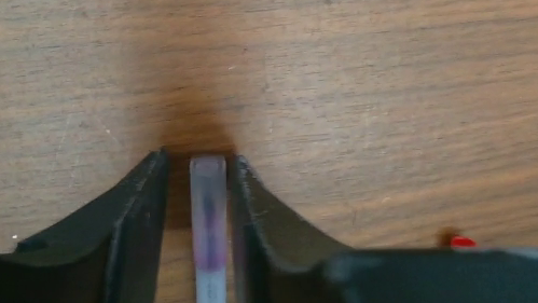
<question>The purple pen located at (208, 259) within 8.4 cm of the fingers' ends?
A) Yes
B) No</question>
<answer>A</answer>
